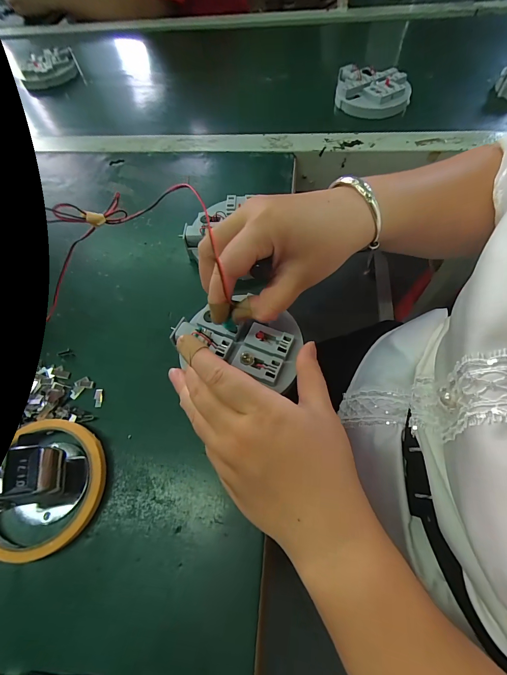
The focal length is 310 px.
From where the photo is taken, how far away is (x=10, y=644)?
0.189 metres

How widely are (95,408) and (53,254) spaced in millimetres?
197

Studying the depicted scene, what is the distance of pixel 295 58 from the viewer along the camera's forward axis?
28.83 inches

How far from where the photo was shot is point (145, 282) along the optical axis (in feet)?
1.038

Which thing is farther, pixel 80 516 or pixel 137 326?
pixel 137 326

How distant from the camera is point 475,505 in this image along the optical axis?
6.21 inches

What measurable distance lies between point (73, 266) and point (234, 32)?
702 mm

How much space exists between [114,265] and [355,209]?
9.80 inches

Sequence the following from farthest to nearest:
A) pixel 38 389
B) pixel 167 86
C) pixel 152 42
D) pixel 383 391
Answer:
pixel 167 86, pixel 152 42, pixel 383 391, pixel 38 389

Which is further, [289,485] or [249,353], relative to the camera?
[249,353]

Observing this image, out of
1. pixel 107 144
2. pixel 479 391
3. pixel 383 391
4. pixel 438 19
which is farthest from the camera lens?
pixel 438 19

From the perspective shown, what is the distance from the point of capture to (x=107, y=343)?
28.2 cm

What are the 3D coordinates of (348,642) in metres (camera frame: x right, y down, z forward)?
(0.051, 0.163, 0.164)

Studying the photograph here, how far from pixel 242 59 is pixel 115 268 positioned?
29.00 inches

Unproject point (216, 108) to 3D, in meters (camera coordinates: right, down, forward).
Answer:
(-0.111, -0.680, 0.908)

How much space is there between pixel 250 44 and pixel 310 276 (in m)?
0.790

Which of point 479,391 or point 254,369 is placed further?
point 254,369

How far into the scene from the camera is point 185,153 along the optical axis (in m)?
0.423

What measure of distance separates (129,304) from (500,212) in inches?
13.23

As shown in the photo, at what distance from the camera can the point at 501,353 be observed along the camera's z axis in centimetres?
17.1

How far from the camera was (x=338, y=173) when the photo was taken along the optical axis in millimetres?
421

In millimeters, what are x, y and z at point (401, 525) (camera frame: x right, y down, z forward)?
(118, 151, 246)

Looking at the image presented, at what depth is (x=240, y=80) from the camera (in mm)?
808
